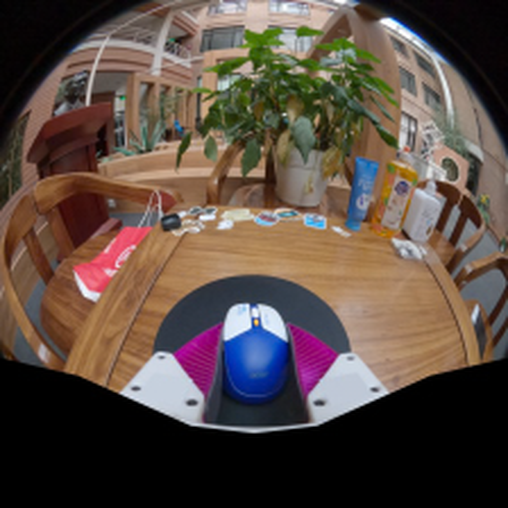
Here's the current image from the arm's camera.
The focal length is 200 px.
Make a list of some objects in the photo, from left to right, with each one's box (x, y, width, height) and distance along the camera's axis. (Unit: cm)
1. red paper bag: [73, 227, 79, 75], 38.5 cm
2. black round mouse pad: [154, 274, 195, 152], 23.1 cm
3. small black case: [161, 213, 20, 18], 35.4 cm
4. sticker: [222, 209, 32, 13], 42.2 cm
5. sticker: [254, 211, 25, 16], 41.3 cm
6. white plant pot: [274, 147, 55, 59], 75.9 cm
7. sticker: [274, 209, 28, 11], 43.5 cm
8. sticker: [304, 213, 23, 16], 41.7 cm
9. blue tube: [345, 156, 34, 75], 32.0 cm
10. orange liquid bottle: [372, 156, 45, 82], 34.2 cm

